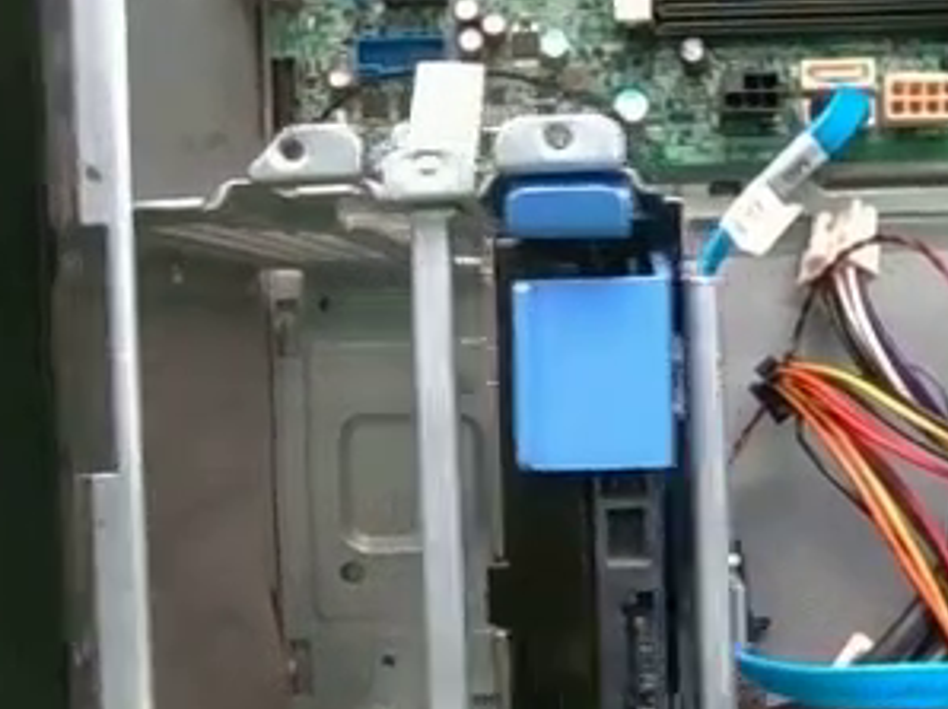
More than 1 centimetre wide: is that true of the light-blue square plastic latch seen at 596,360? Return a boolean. True
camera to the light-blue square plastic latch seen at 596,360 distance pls The distance from the camera to the light-blue square plastic latch seen at 596,360 is 17.1 centimetres.
